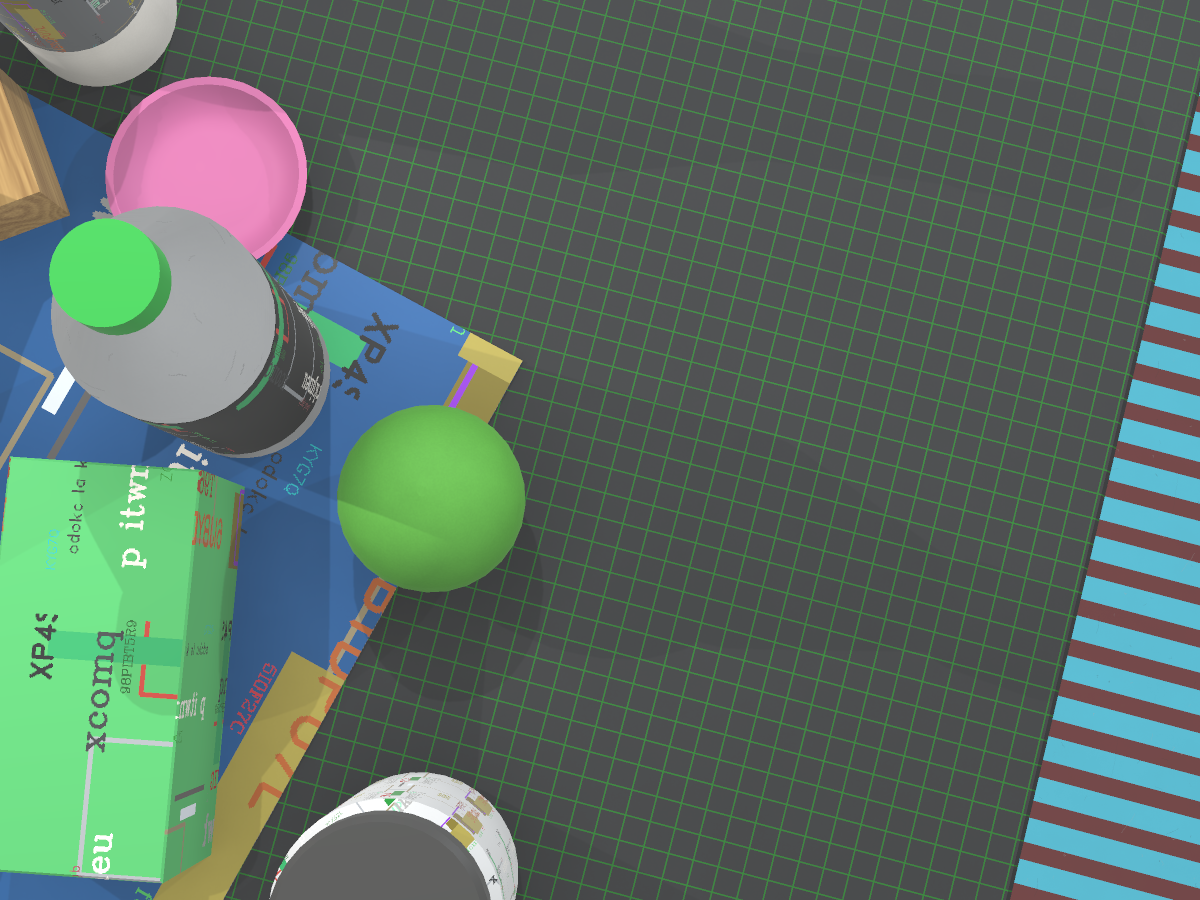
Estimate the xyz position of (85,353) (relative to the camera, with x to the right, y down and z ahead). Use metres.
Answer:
(-0.150, -0.028, 0.500)

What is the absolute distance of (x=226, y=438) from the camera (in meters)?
0.58

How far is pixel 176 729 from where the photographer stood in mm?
564

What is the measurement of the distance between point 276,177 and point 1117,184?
0.32 meters

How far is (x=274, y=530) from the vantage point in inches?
25.28

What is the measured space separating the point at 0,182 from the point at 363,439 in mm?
165

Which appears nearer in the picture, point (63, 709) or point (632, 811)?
point (63, 709)

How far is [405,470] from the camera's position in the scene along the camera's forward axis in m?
0.58

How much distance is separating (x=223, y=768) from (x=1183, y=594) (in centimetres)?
85.0

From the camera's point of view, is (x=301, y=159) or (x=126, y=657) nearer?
(x=126, y=657)

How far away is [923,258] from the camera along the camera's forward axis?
2.147ft

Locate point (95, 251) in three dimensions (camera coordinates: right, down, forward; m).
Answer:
(-0.137, -0.054, 0.465)

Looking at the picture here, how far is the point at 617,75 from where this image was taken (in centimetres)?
66.2

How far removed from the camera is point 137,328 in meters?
0.47

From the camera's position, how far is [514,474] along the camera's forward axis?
0.60 m

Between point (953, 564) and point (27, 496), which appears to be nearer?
point (27, 496)

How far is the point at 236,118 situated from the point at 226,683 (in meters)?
0.21
